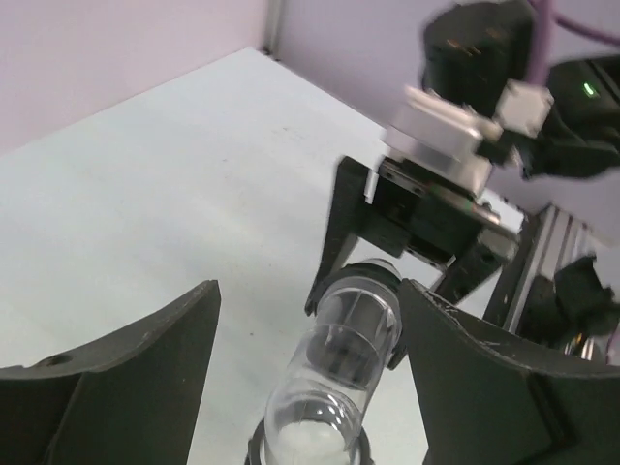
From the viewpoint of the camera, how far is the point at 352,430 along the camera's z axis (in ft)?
0.592

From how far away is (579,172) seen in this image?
26.2 cm

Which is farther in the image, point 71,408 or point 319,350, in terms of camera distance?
point 319,350

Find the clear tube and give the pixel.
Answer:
(339,359)

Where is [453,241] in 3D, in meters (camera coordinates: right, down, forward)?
(0.085, 0.003, 0.234)

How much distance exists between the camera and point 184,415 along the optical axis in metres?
0.110

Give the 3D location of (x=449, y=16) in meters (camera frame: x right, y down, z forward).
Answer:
(0.077, -0.127, 0.217)

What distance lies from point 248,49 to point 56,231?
60.1 cm

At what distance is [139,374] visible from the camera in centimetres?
8.3

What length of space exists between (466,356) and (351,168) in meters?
0.162

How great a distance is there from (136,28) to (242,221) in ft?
1.250

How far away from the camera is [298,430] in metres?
0.173

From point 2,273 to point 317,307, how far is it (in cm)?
40.9

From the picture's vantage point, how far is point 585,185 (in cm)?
73.0

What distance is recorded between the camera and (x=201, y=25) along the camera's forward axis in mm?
744

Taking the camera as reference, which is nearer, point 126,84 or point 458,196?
point 458,196

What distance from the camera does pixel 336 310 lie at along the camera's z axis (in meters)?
0.220

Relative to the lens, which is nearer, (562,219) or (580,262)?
(580,262)
